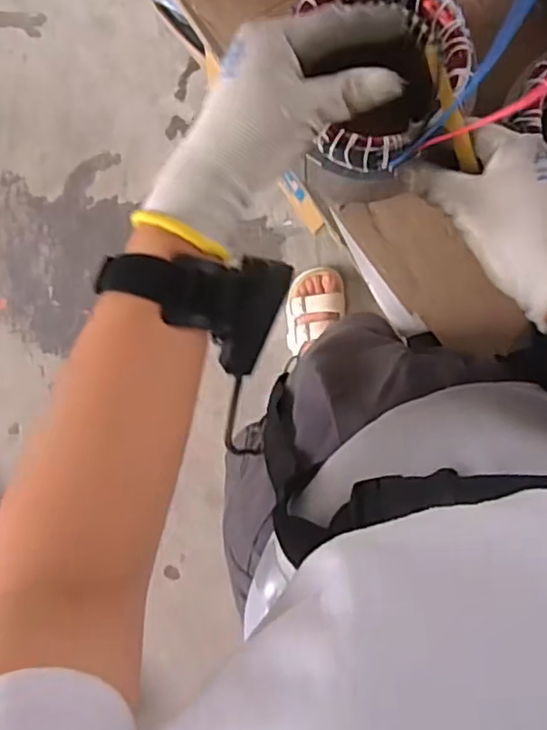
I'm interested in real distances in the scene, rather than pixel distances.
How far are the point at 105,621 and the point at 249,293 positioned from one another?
17.1 cm

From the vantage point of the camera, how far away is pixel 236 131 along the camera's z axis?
1.024 feet

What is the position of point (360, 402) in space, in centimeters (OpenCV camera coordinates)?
(6.2, 2.3, 43.6)

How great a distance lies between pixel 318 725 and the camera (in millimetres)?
198

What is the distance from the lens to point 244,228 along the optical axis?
132.0 cm

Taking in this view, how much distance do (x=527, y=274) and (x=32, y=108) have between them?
131.4 centimetres

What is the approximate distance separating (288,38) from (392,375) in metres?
0.239

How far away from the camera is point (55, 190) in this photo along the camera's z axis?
1.382 m

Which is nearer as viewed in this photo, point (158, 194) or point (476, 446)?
point (158, 194)

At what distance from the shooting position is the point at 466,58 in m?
0.401

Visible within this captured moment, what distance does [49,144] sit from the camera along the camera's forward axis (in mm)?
1359

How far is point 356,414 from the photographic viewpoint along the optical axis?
1.402 feet

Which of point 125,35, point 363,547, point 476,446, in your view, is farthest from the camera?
point 125,35

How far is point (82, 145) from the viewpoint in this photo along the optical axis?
4.471ft

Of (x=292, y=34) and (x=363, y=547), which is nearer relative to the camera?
(x=363, y=547)

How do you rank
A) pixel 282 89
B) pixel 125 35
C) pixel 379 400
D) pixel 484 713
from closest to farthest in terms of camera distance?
pixel 484 713
pixel 282 89
pixel 379 400
pixel 125 35

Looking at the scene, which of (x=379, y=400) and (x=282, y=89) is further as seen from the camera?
(x=379, y=400)

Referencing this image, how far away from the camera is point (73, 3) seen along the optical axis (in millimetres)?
1295

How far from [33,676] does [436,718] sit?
5.80 inches

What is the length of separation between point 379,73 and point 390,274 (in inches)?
10.86

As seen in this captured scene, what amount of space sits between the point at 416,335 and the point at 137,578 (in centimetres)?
35.3

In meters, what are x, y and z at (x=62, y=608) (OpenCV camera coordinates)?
(-0.086, 0.098, 0.286)

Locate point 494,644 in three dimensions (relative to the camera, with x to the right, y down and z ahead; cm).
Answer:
(7.3, 8.9, 21.2)
